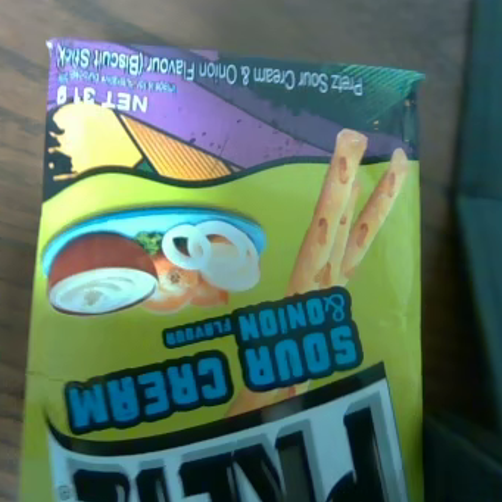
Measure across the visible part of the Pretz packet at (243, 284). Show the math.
Physical size ≈ 7.1 cm
Edge pixels: (34, 284), (418, 284)
Apparent size = 418 − 34 = 384 px
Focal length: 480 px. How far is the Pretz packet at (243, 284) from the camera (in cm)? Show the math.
Depth = focal length × physical size ÷ apparent size = 480 × 7.1 ÷ 384 = 8.9 cm
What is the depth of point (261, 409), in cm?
8.4
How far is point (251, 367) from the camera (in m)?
0.085
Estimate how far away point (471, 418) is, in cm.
12.0
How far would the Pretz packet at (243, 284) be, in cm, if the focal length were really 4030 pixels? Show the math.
Depth = focal length × physical size ÷ apparent size = 4030 × 7.1 ÷ 384 = 74.5 cm
